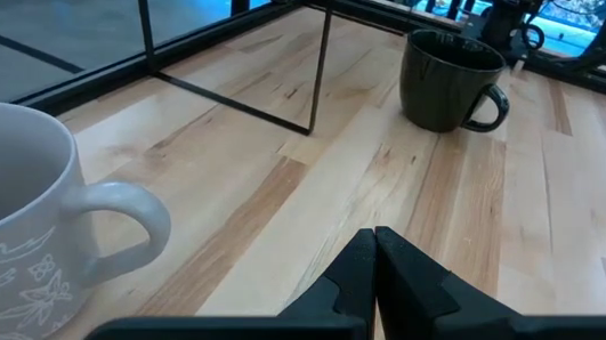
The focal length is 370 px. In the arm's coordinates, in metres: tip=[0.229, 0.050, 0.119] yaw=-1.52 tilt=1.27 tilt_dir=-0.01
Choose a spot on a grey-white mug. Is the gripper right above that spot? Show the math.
Grey-white mug: pixel (26, 233)
Spot straight below the gripper: below the picture
Offset right in the picture ~ -0.128 m
Offset up in the picture ~ 0.028 m
Picture right, in the arm's axes = (cos(yaw), sin(yaw)) = (cos(-1.52), sin(-1.52)) = (0.051, -0.999)
Picture up, in the arm's axes = (-sin(yaw), cos(yaw)) = (0.999, 0.051)
Move = offset right * picture right + offset up * picture up = -0.128 * (0.051, -0.999) + 0.028 * (0.999, 0.051) = (0.021, 0.129) m
Goal = tip + move = (0.229, 0.050) + (0.021, 0.129) = (0.250, 0.179) m
Distance to move = sqrt(0.021**2 + 0.129**2) = 0.131 m
Lined up (within 0.02 m)? 0.131 >= 0.02, so no
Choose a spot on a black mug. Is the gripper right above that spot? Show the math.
Black mug: pixel (449, 79)
Spot straight below the gripper: below the picture
Offset right in the picture ~ 0.113 m
Offset up in the picture ~ 0.286 m
Picture right, in the arm's axes = (cos(yaw), sin(yaw)) = (cos(-1.52), sin(-1.52)) = (0.051, -0.999)
Picture up, in the arm's axes = (-sin(yaw), cos(yaw)) = (0.999, 0.051)
Move = offset right * picture right + offset up * picture up = 0.113 * (0.051, -0.999) + 0.286 * (0.999, 0.051) = (0.291, -0.098) m
Goal = tip + move = (0.229, 0.050) + (0.291, -0.098) = (0.520, -0.048) m
Distance to move = sqrt(0.291**2 + (-0.098)**2) = 0.307 m
Lined up (within 0.02 m)? 0.307 >= 0.02, so no
